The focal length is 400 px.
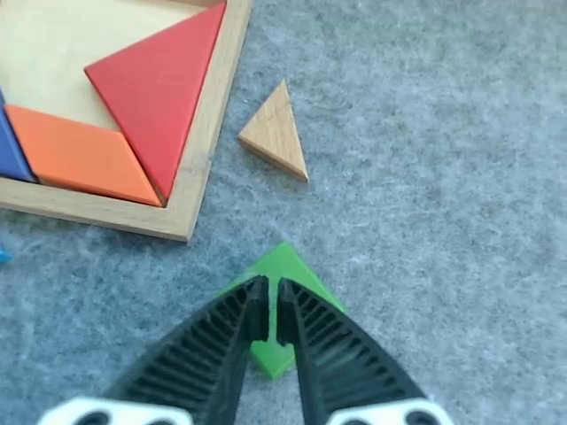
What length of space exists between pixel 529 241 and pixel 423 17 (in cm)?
11.7

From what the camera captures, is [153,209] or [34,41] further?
[34,41]

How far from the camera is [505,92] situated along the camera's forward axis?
18.6cm

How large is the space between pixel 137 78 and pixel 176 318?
97mm

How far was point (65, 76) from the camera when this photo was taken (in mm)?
171

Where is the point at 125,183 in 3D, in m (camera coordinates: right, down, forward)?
(-0.063, -0.011, 0.149)

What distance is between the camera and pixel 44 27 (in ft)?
0.582

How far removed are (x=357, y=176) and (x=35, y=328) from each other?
133 mm

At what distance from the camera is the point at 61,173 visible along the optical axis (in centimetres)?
14.9

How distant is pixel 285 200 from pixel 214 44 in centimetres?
7.5

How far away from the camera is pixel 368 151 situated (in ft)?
0.563

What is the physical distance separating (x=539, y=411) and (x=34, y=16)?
0.863ft

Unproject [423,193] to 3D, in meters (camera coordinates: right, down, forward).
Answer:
(0.054, -0.008, 0.167)

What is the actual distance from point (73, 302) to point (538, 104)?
0.213 m

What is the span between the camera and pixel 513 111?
0.183m

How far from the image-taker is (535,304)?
0.511 feet

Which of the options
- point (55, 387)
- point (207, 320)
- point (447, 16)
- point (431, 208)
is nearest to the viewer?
point (207, 320)

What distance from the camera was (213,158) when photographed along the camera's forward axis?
0.166 metres

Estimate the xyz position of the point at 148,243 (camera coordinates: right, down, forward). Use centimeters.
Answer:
(-5.6, 1.2, 15.3)

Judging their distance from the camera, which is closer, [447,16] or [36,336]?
[36,336]

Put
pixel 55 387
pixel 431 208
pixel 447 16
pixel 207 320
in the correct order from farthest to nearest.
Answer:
pixel 447 16
pixel 431 208
pixel 55 387
pixel 207 320

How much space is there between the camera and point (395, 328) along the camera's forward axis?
15.0 cm

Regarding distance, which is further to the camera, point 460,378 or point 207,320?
point 460,378
